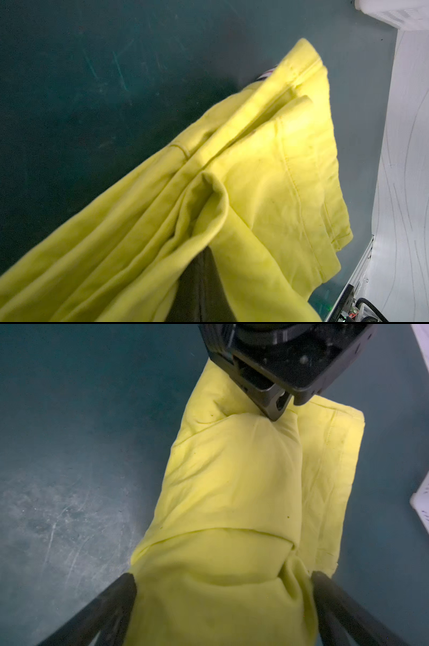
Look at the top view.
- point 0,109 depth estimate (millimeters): 60
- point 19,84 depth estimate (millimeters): 61
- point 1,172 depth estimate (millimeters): 63
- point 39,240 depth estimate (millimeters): 75
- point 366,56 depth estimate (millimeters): 304
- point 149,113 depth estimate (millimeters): 95
